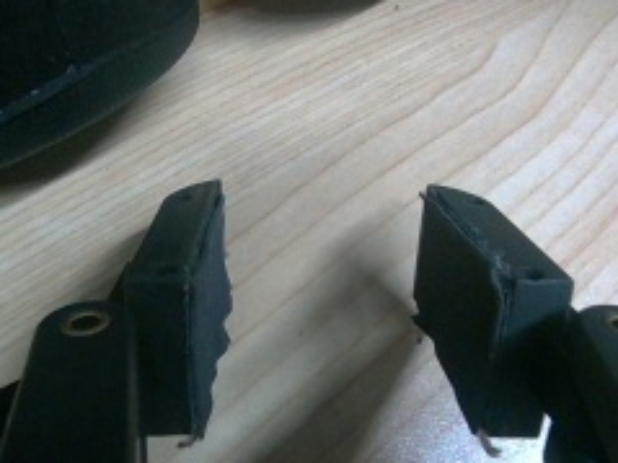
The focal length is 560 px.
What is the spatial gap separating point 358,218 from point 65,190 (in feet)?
0.202

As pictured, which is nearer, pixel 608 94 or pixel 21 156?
pixel 21 156

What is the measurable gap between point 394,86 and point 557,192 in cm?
4.6

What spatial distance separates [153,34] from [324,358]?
0.218 ft

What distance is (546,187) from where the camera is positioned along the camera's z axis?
0.438 ft

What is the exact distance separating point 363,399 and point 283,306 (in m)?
0.023

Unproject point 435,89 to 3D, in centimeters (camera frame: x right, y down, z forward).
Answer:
(3.2, -3.6, 14.3)

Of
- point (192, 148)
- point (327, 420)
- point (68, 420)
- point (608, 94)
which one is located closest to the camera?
point (68, 420)

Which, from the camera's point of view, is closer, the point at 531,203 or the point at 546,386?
the point at 546,386

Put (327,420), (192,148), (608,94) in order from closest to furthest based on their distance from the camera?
(327,420), (192,148), (608,94)

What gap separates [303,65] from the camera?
14.0 centimetres

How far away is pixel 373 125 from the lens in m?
0.134

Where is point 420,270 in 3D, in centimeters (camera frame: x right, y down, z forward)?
(2.0, 0.7, 10.2)

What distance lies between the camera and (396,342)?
11.0cm

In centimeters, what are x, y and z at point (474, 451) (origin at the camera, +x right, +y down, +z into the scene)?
(2.9, 3.9, 10.3)

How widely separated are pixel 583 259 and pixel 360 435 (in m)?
0.064

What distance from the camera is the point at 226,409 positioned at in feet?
0.324

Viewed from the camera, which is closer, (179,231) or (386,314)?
(179,231)

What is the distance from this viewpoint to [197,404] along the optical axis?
7.4 cm

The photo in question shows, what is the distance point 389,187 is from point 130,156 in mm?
57

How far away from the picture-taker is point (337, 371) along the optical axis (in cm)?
10.5

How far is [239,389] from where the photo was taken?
0.101 metres

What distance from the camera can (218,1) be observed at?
0.478ft
